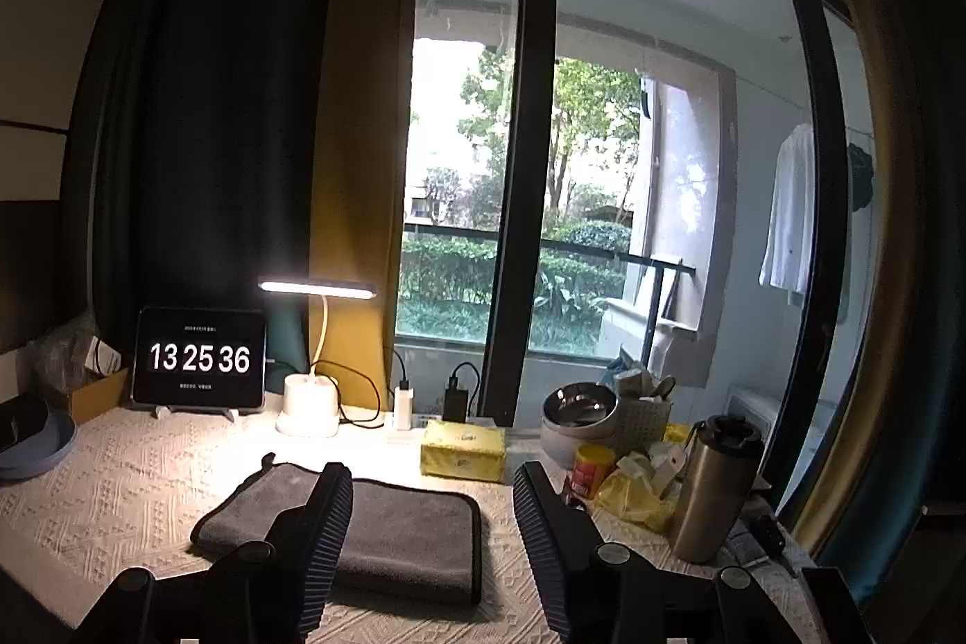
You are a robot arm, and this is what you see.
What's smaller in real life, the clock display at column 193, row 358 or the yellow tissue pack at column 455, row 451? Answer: the yellow tissue pack
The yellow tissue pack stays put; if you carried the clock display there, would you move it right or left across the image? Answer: right
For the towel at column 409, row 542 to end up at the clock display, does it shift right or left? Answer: left
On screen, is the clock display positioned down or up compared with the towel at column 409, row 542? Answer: up
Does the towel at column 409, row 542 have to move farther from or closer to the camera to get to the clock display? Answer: farther
